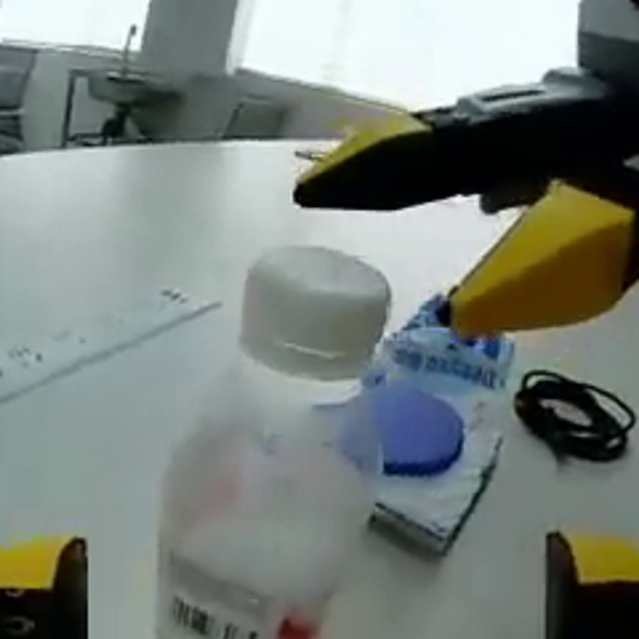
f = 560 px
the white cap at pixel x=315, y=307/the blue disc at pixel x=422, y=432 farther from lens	The blue disc
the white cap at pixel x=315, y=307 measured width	3.0cm
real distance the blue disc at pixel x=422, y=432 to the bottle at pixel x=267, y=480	25.8cm
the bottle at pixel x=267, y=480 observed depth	12.0cm
